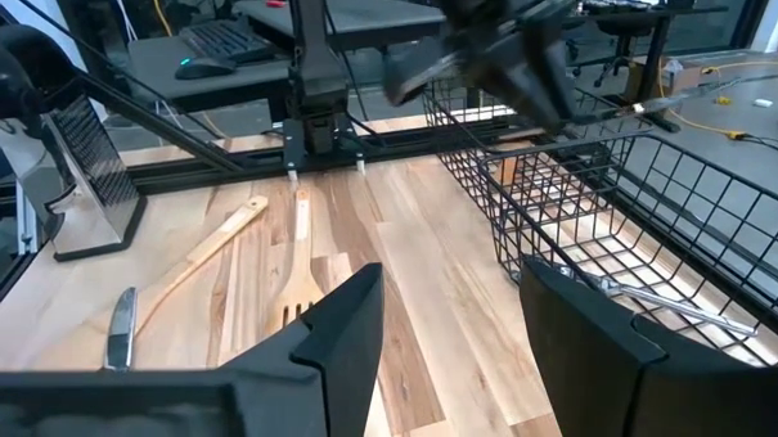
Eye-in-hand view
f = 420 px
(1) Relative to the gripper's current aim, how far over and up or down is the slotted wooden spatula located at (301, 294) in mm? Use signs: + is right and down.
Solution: [-133, 177]
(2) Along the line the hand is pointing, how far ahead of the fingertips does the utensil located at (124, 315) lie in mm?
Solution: 238
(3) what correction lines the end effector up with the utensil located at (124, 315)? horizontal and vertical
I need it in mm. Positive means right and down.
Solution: [-297, 182]
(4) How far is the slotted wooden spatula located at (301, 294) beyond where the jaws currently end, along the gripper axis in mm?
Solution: 267
